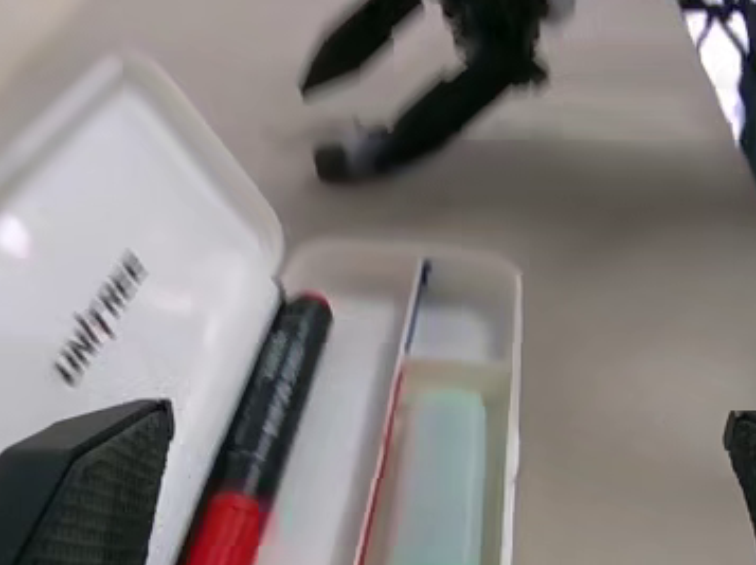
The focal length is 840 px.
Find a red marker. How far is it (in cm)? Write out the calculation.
Location: (259, 441)
Endpoints: (225, 447), (282, 465)
Span in the image = √((282 - 225)² + (465 - 447)²) = 60 px
Physical span ≈ 1.7 cm
Depth = focal length × physical span / span in the image = 840 × 1.7 / 60 = 23.8 cm
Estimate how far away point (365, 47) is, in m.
0.39
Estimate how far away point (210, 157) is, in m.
0.27
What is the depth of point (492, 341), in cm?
29.8
